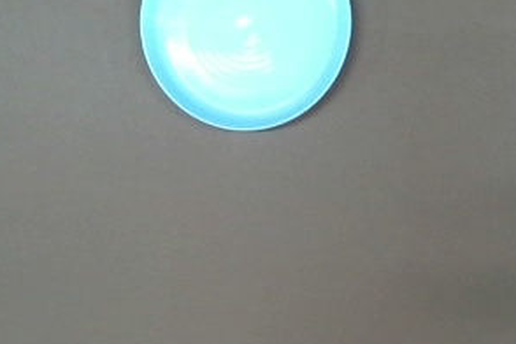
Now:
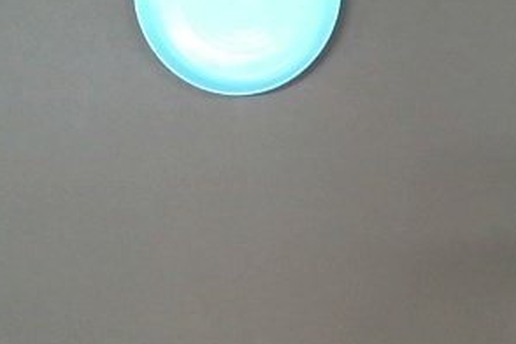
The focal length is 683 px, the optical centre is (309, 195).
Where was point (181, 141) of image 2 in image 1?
[172, 169]
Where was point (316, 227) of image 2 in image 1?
[300, 270]
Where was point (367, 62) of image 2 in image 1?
[368, 110]
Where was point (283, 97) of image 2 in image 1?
[281, 136]
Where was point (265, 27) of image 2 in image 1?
[270, 64]
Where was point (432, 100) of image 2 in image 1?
[429, 156]
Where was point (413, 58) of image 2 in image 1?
[414, 112]
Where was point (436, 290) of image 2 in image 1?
out of view
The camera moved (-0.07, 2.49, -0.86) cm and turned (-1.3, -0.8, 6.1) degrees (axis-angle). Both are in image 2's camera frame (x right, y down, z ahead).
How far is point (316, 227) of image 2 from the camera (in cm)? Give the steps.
In image 1: (300, 270)
Lens distortion: small
Corrected for the turn = (300, 270) rotated by (1.3, 0.8, -6.1) degrees = (317, 254)
Parallax in y = 254 - 227 = 27 px
Pixels from centre = 254 - 195 = 59 px
Depth = (focal length * move down - pixels from centre * move ahead) / parallax = (683 * 2.49 - 59 * (-0.86)) / 27 = (1700.67 - (-50.74)) / 27 = 1751.41 / 27 = 64.9 cm
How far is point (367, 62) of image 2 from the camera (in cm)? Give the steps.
In image 1: (368, 110)
Lens distortion: small
Corrected for the turn = (368, 110) rotated by (1.3, 0.8, -6.1) degrees = (368, 88)
Parallax in y = 88 - 62 = 26 px
Pixels from centre = 88 - 195 = -107 px
Depth = (focal length * move down - pixels from centre * move ahead) / parallax = (683 * 2.49 - (-107) * (-0.86)) / 26 = (1700.67 - 92.02) / 26 = 1608.65 / 26 = 61.9 cm
